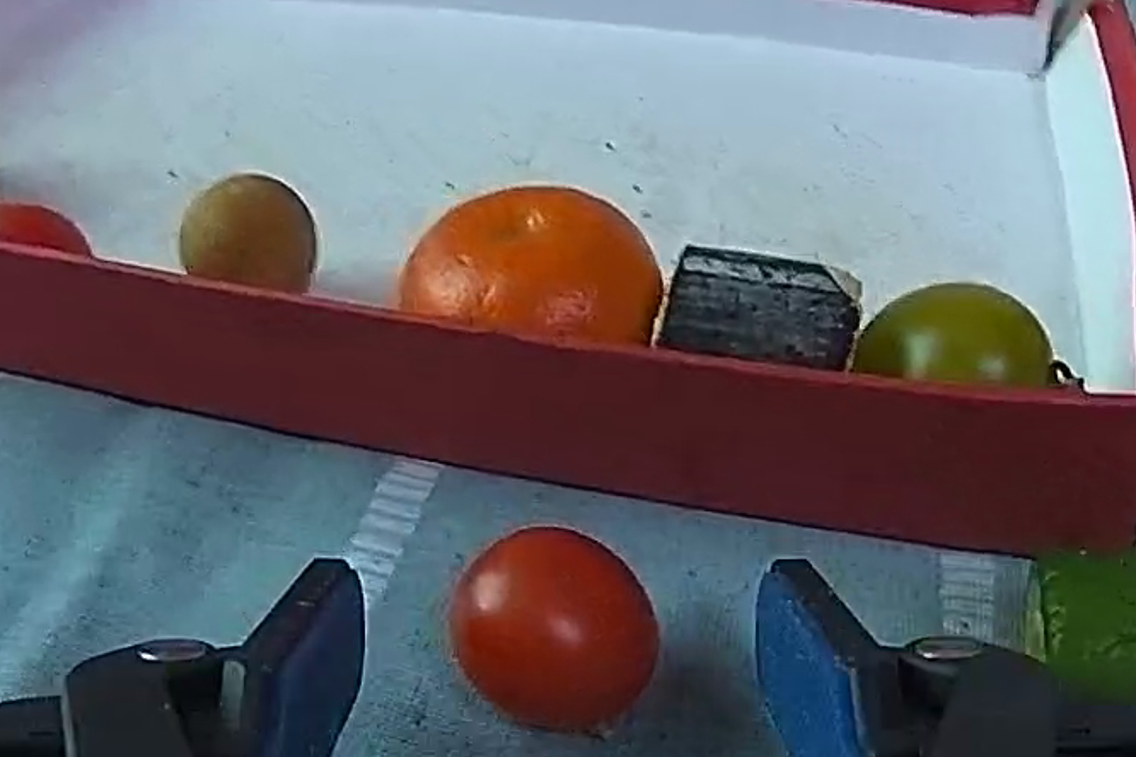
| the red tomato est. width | 29 mm |
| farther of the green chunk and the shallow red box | The shallow red box |
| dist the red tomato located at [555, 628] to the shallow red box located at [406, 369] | 53 mm |
